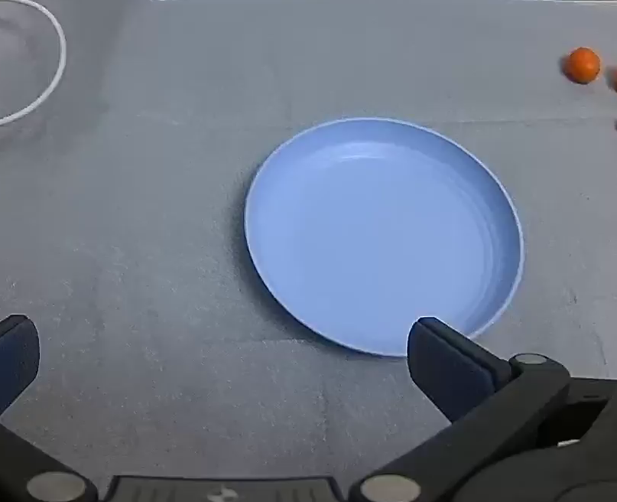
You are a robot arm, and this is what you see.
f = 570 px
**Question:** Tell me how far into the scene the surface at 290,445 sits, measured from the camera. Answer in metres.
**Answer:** ~0.325 m.

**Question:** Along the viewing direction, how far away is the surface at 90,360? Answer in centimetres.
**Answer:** ~29.2 cm.

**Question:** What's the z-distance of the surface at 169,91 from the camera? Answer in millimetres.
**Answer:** ~463 mm.

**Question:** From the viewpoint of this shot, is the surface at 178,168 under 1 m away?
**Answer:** Yes.

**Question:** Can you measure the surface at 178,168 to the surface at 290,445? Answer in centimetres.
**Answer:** ~21.9 cm.

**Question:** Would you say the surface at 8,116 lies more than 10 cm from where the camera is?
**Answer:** Yes.

